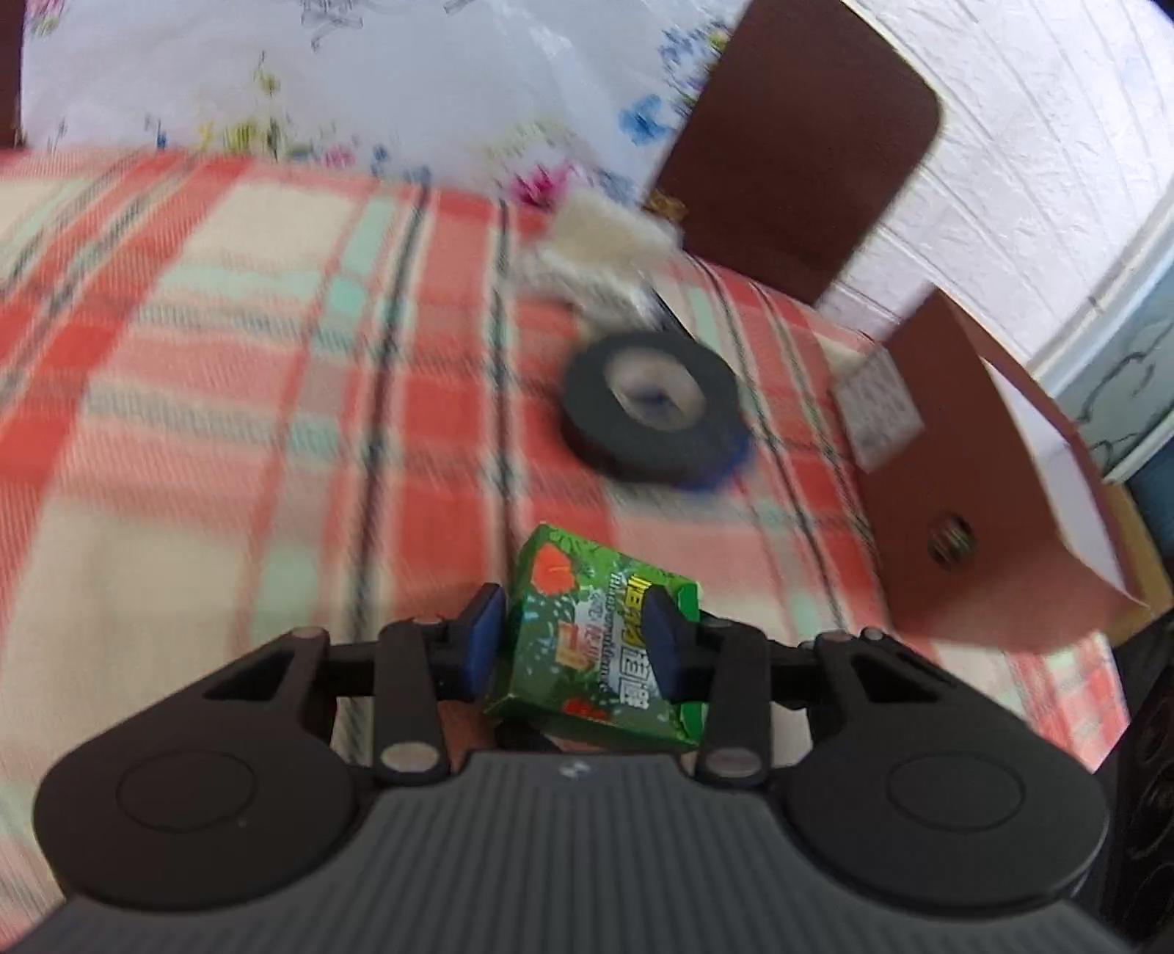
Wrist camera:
(1) Compute the position of the black tape roll relative to the camera in cm. Axis convention: x right, y down, z forward.
Solution: [3.0, -2.8, 20.8]
